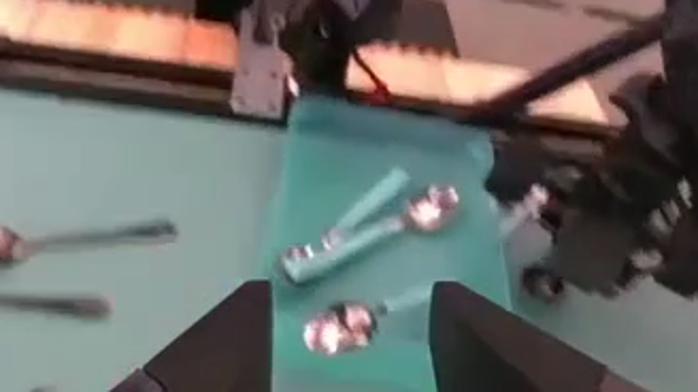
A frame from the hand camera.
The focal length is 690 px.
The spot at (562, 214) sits 22.2 in from the camera.
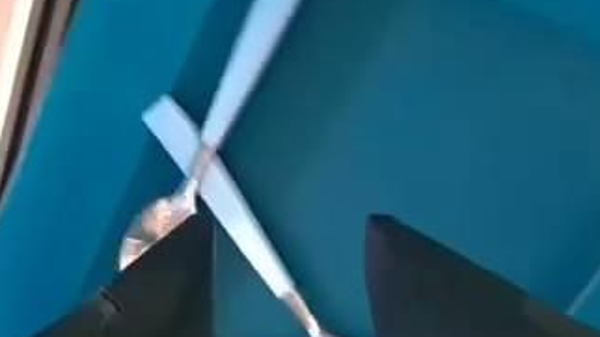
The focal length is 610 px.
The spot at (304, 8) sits 8.6 in from the camera.
